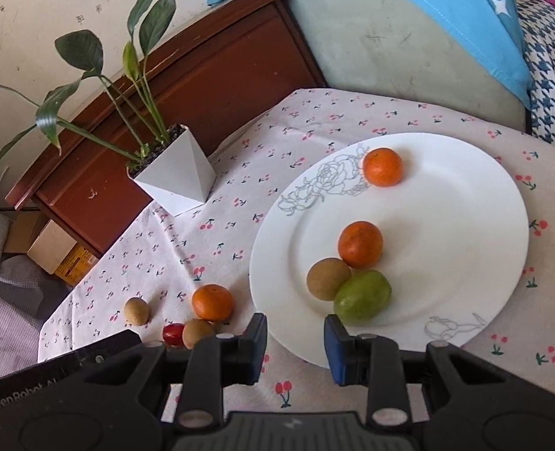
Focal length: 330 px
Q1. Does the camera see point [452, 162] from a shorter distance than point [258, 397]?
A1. no

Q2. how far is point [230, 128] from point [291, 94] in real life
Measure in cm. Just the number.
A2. 10.8

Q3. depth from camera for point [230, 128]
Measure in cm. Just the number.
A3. 47.7

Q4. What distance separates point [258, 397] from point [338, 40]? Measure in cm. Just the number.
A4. 43.9

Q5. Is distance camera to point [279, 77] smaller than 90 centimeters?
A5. yes

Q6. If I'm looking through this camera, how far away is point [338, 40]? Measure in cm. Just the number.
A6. 40.7

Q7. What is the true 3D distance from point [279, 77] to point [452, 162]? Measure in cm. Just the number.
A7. 32.8

